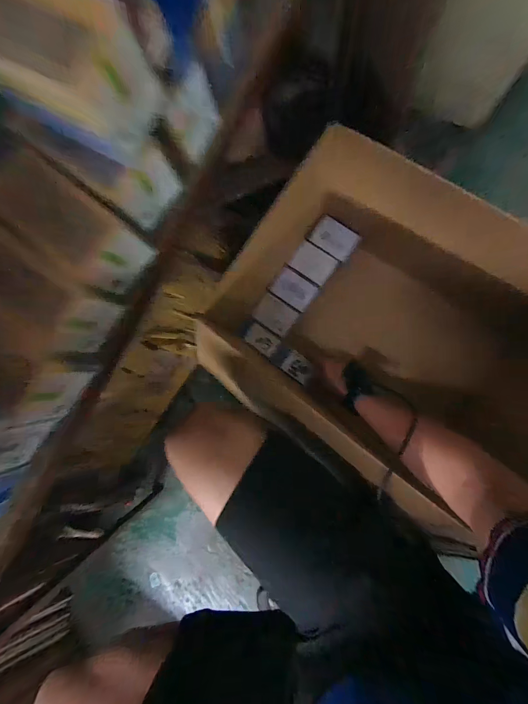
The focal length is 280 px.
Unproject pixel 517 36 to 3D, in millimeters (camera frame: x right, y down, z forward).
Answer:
(445, -554, 486)

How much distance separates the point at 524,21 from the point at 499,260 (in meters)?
0.417

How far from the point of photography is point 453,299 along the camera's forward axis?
668 mm

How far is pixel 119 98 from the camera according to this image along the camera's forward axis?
17.6cm

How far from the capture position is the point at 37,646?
647 mm

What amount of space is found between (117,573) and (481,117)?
1409mm

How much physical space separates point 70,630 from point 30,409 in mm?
917

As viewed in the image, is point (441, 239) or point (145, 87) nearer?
point (145, 87)

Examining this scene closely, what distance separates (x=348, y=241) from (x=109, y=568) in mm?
1072

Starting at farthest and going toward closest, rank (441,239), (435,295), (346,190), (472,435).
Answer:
(435,295), (472,435), (346,190), (441,239)

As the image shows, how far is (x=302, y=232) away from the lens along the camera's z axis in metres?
0.650

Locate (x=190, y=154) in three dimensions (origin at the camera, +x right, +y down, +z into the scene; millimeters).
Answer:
(-66, -176, 247)

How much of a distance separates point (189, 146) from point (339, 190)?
0.432 m

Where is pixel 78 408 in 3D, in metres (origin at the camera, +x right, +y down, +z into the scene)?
(-0.176, 0.054, 0.262)

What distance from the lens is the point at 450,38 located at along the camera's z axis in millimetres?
564

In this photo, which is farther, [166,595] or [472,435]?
[166,595]

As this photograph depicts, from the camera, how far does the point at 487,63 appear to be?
0.535 metres

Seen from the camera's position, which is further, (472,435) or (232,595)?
(232,595)

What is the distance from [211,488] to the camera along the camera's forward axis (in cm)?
36.8

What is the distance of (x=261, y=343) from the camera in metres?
0.687

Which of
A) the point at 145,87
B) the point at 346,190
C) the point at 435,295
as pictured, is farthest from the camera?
the point at 435,295

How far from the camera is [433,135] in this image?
2.221 feet

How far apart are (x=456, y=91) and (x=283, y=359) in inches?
27.20
